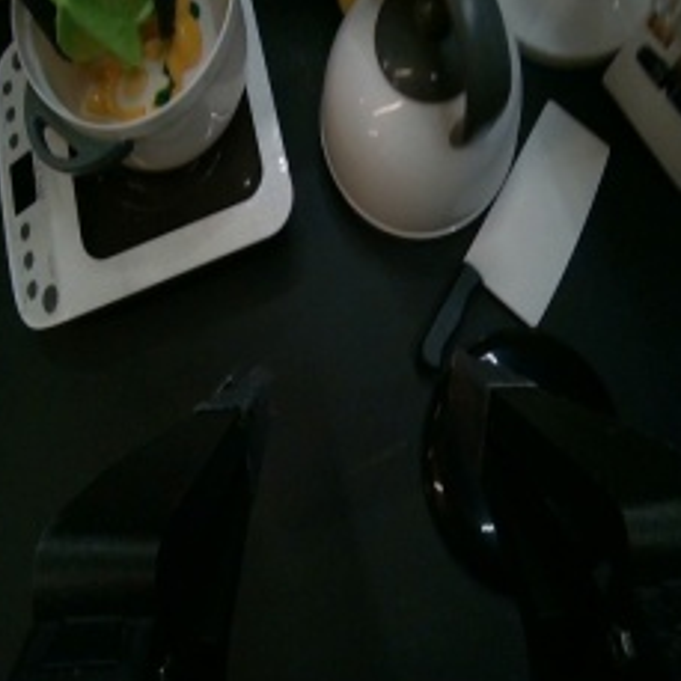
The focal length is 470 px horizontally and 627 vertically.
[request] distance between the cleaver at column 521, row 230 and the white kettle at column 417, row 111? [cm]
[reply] 9.4
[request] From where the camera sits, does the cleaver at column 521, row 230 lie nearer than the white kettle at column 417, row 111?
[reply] No
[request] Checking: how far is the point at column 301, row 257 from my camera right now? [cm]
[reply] 29.7
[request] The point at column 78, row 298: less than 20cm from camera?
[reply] No
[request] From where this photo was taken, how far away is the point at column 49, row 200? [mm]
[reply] 279
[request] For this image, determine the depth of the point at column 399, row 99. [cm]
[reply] 24.4
